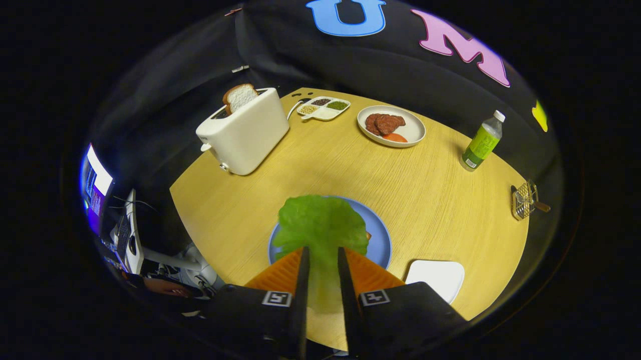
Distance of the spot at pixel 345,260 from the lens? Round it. 12 cm.
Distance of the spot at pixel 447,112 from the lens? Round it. 42 cm.
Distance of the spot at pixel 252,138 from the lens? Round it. 33 cm.
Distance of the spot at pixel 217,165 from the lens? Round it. 42 cm.
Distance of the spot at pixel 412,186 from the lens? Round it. 32 cm.
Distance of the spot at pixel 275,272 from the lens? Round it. 10 cm.
